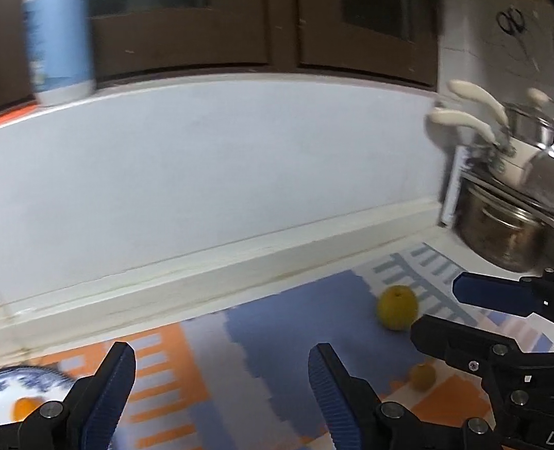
[INFO] shallower of the surface at (452, 147) and the surface at (138, 397): The surface at (138, 397)
[INFO] camera range gap the surface at (367, 102) over the surface at (175, 381): 0.132 m
[INFO] foreground pick, the surface at (227, 185) vs the surface at (78, 146): The surface at (78, 146)
[INFO] lens-to-surface at (18, 232) distance: 0.228 m
